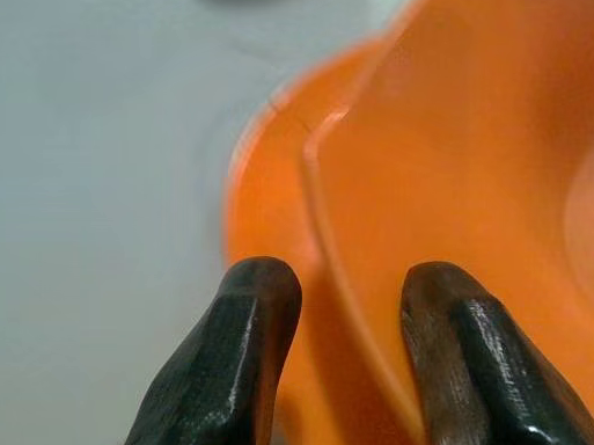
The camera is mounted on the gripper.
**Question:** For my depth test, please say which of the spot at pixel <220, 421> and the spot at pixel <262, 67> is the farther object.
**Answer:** The spot at pixel <262, 67>

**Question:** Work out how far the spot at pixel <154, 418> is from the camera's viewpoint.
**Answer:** About 6.1 cm

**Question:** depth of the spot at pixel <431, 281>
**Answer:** About 8.6 cm

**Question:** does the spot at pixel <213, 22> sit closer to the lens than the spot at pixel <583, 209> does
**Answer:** No

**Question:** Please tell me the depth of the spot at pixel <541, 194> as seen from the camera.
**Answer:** About 14.3 cm

